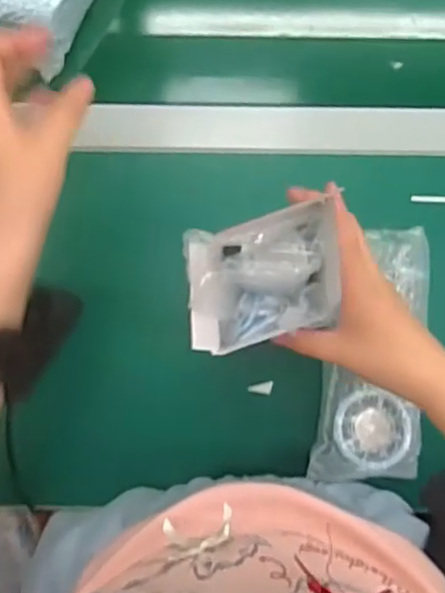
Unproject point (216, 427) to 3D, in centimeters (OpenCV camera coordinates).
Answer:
(-0.5, 10.4, 54.8)

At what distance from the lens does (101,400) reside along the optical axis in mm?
528

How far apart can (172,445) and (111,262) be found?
0.156m

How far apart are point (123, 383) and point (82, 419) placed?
4.1 centimetres

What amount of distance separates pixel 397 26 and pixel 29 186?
2.841 ft

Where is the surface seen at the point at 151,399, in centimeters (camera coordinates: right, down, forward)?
(-5.9, 8.1, 54.1)

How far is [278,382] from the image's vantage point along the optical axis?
0.551 metres

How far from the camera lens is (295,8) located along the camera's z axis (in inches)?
41.84

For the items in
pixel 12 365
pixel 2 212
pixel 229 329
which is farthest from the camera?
pixel 229 329

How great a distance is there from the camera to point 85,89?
1.134ft

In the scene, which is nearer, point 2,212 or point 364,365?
point 2,212

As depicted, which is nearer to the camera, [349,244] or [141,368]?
[349,244]

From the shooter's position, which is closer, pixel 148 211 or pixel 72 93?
pixel 72 93

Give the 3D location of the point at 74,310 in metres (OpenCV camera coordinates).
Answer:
(-0.094, 0.007, 0.407)

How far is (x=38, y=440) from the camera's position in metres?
0.507

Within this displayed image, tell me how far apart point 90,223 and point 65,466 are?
0.619ft

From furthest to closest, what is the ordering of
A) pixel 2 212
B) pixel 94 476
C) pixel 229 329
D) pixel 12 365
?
pixel 94 476, pixel 229 329, pixel 12 365, pixel 2 212

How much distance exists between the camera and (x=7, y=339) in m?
0.357

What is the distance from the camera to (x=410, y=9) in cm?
96.2

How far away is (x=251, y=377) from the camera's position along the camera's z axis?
551mm

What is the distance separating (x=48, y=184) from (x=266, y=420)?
11.63 inches

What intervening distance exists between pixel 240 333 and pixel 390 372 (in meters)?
0.097

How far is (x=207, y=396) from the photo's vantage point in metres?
0.549
